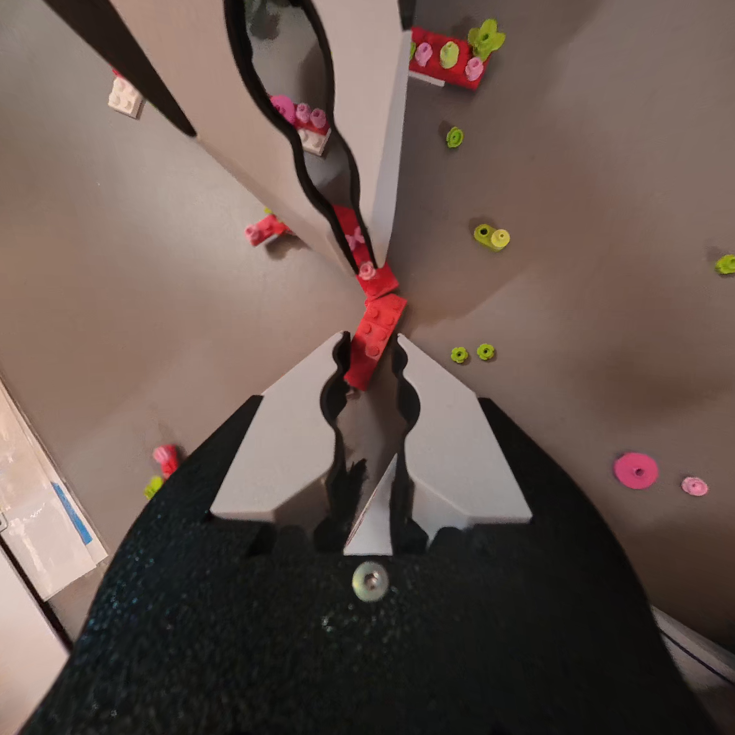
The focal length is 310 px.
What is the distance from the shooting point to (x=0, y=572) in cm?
19.5

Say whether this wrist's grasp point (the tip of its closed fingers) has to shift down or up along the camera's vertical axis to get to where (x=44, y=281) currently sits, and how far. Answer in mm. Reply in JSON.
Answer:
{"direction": "up", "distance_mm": 37}

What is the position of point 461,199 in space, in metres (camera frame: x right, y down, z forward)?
(0.045, -0.081, 0.148)

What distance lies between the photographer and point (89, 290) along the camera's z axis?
7.23 inches

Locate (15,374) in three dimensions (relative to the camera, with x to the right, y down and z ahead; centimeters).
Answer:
(-22.2, 0.4, 19.4)

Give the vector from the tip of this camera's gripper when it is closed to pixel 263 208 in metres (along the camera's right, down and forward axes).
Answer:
(-0.055, -0.069, 0.012)

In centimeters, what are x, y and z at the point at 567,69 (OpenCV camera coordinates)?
(9.0, -13.4, 13.9)

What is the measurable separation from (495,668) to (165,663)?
0.044 m

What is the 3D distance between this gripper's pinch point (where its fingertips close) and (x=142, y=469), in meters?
0.155

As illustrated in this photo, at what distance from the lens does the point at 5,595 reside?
0.639ft

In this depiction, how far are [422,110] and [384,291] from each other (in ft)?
0.299

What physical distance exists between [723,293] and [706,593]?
0.429ft

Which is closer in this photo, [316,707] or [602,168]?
[316,707]

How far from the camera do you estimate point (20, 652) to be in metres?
0.195

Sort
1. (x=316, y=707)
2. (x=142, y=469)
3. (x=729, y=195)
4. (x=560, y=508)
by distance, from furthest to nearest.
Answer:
1. (x=142, y=469)
2. (x=729, y=195)
3. (x=560, y=508)
4. (x=316, y=707)

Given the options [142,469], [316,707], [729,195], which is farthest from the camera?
[142,469]

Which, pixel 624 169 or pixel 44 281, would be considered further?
pixel 44 281

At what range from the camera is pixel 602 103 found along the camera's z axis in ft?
0.448

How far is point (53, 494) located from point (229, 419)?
200 mm

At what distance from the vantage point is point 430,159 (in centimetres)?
15.0

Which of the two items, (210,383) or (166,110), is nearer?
(166,110)

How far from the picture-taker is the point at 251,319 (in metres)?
0.168

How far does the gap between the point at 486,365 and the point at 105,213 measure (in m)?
0.231

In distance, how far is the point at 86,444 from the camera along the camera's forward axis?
0.187m

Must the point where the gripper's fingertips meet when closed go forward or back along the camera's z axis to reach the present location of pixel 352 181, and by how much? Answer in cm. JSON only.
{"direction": "back", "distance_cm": 4.7}

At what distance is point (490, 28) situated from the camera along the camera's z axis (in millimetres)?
133

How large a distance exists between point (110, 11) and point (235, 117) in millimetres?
28
